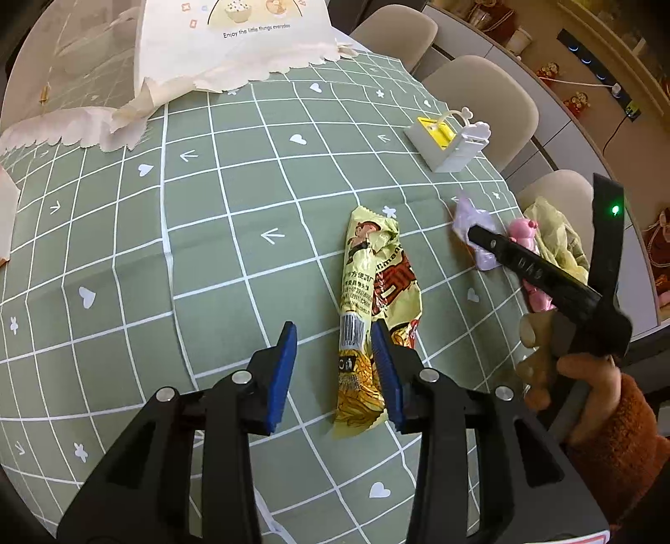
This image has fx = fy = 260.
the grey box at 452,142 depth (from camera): 22.0 cm
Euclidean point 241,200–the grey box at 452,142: 21.0 cm
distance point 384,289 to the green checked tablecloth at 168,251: 14.0 cm
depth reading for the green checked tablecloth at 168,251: 14.1 cm
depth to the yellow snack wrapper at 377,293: 15.3 cm
